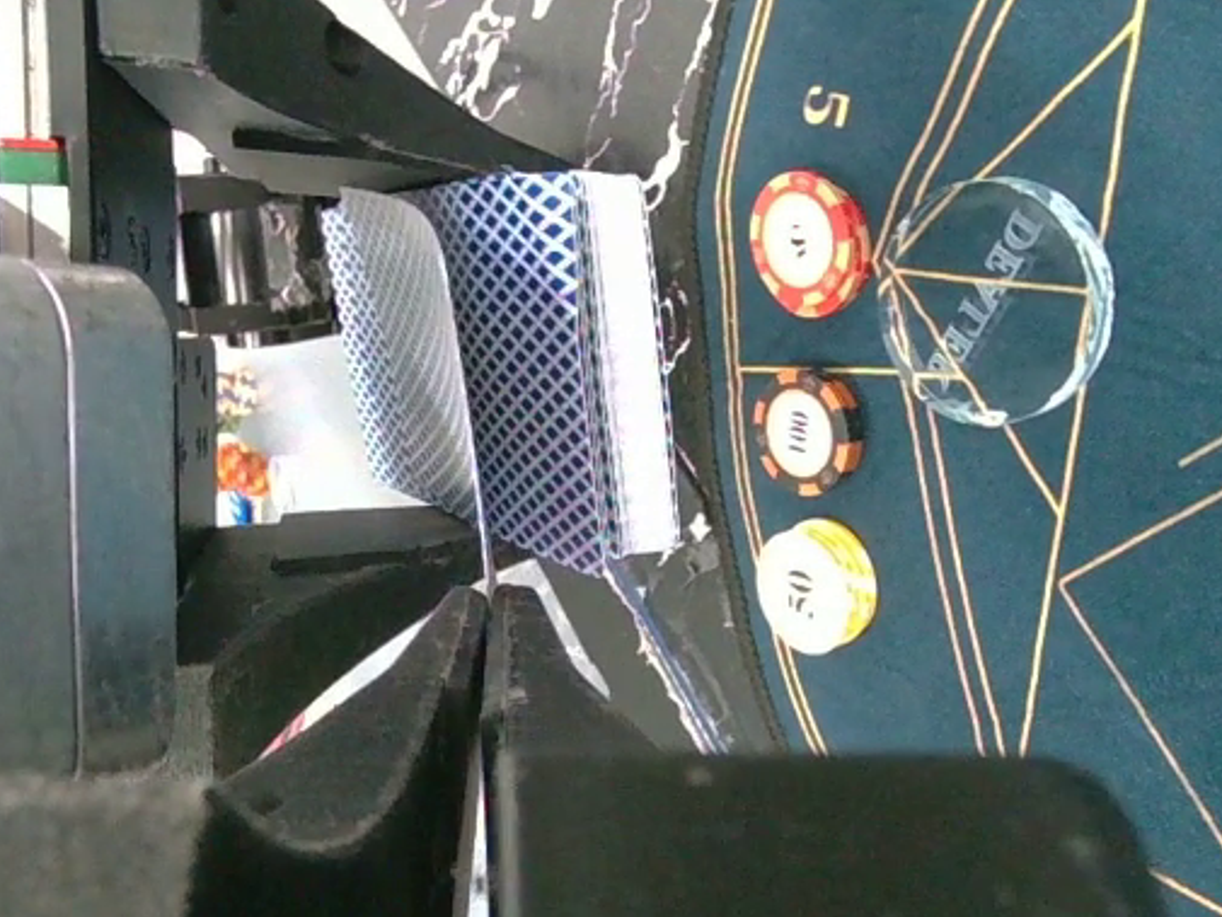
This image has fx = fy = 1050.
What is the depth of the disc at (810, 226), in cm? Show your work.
Physical size ≈ 4.2 cm
Opposite edges: (810, 172), (810, 315)
Apparent size = 315 - 172 = 143 px
Depth = focal length * physical size / apparent size = 1050 * 4.2 / 143 = 30.8 cm
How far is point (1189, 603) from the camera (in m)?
0.244
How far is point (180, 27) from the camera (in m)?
0.116
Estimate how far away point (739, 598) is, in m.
0.388
